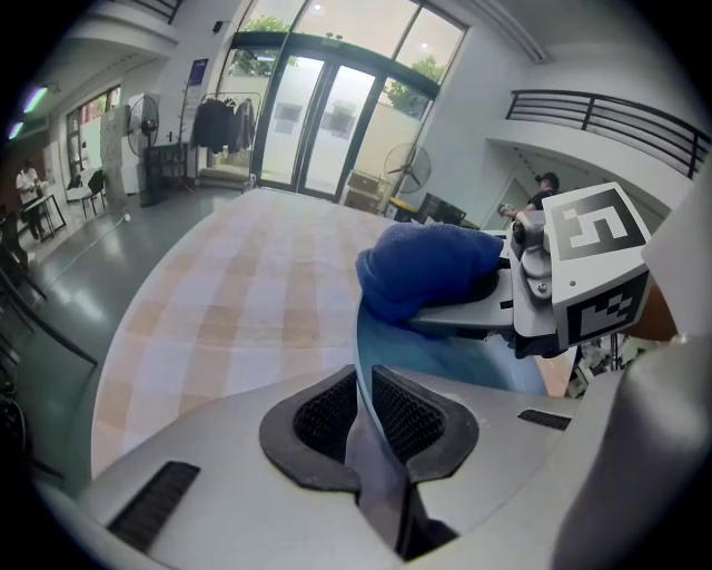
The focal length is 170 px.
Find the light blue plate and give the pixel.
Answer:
(447, 357)

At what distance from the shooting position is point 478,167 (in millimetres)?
2590

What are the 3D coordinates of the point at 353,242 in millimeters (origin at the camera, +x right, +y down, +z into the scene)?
(-17, -72, 286)

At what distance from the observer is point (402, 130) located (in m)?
2.306

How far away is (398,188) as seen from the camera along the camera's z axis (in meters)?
2.727

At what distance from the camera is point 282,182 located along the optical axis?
2612 millimetres

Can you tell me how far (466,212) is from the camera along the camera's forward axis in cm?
323.5

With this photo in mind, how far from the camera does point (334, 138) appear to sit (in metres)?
2.283

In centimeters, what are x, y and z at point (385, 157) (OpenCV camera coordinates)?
(40.3, -226.0, 259.8)

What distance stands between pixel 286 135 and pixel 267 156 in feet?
1.589

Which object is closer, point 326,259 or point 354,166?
point 326,259

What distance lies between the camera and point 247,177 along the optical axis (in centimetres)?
215.4

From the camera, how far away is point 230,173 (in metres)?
2.066

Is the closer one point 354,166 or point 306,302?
point 306,302

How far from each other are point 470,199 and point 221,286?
4.206 metres

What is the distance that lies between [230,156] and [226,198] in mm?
880

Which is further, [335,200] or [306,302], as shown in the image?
[335,200]

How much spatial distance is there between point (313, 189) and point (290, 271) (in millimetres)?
3265
